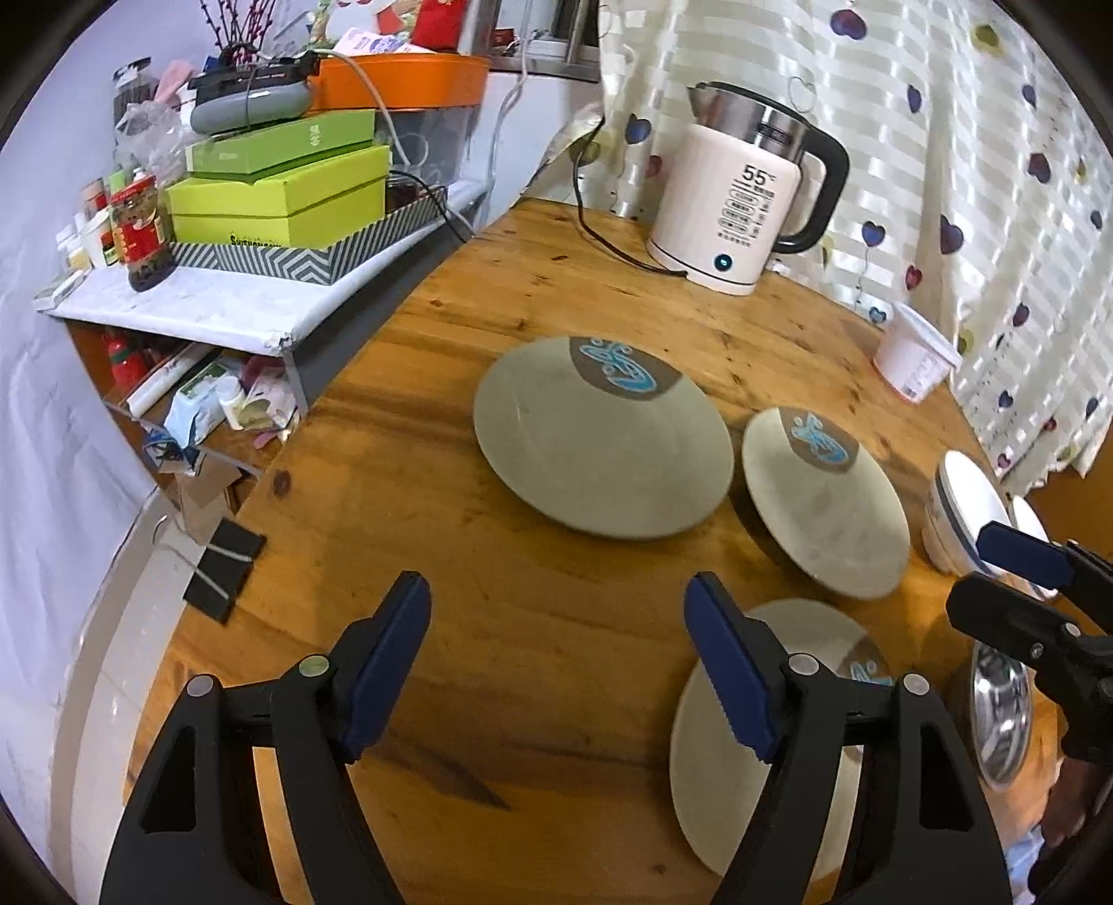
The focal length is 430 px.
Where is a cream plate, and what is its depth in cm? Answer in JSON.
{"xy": [597, 431], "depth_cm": 24.4}
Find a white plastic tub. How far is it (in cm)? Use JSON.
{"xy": [913, 356], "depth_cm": 35.6}
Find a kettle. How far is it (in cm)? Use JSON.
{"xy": [736, 177], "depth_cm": 33.1}
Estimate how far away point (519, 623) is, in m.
0.176
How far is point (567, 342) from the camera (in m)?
0.275
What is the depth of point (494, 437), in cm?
21.4
